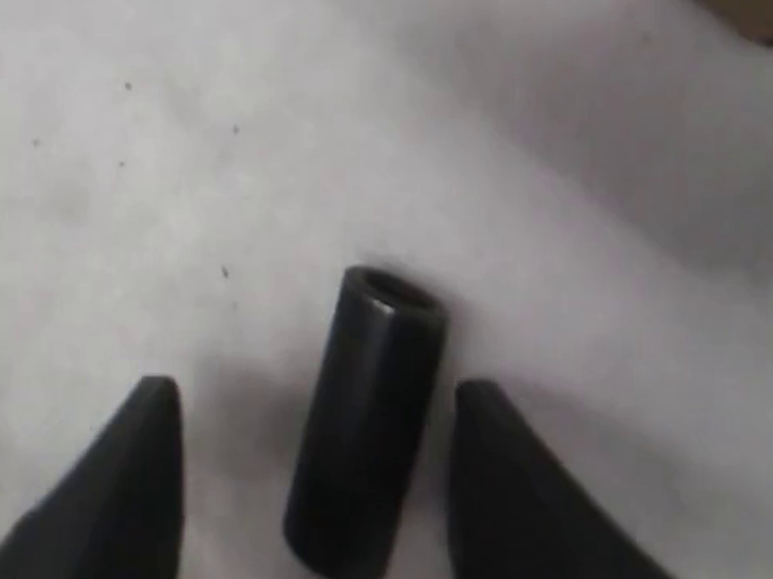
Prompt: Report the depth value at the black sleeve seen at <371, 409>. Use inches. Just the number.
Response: 4.4

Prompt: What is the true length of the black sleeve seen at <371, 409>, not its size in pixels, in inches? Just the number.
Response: 1.7

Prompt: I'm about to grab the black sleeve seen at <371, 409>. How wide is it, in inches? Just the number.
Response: 0.6

